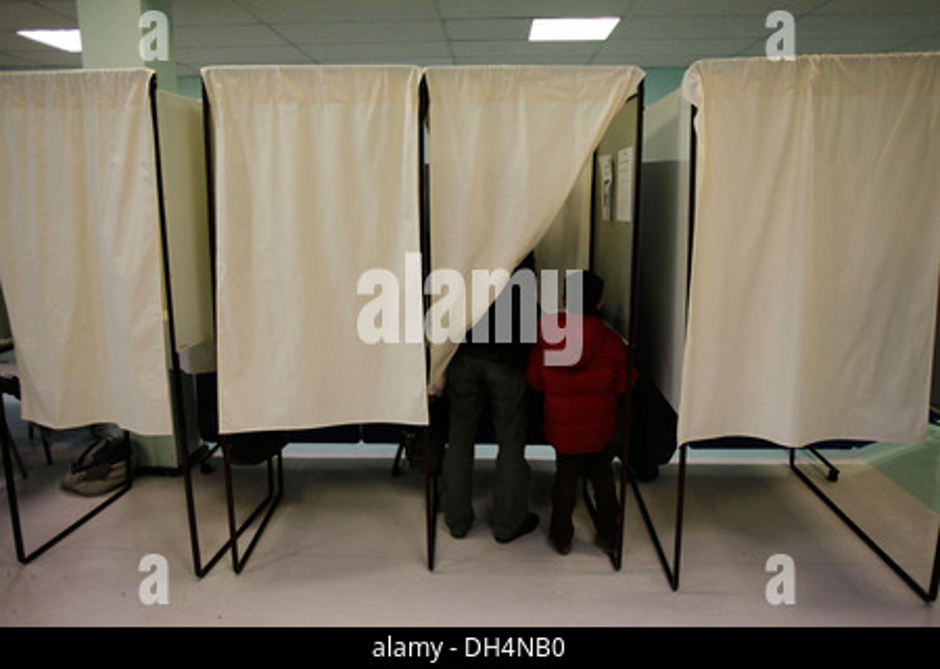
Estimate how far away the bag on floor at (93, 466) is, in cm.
299.0
